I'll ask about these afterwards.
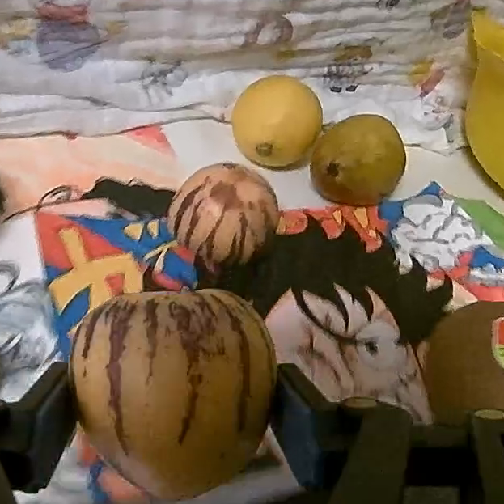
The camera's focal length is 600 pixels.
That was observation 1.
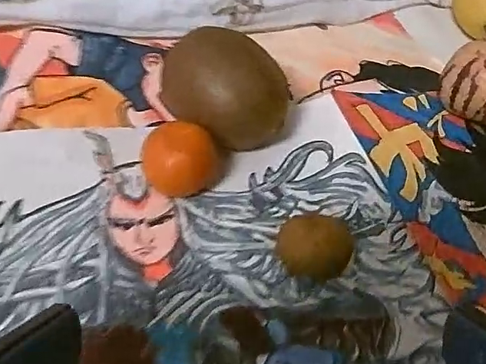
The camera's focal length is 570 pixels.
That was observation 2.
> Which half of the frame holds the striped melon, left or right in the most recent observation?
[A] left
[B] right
[B] right
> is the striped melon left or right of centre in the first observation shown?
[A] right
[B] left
[B] left
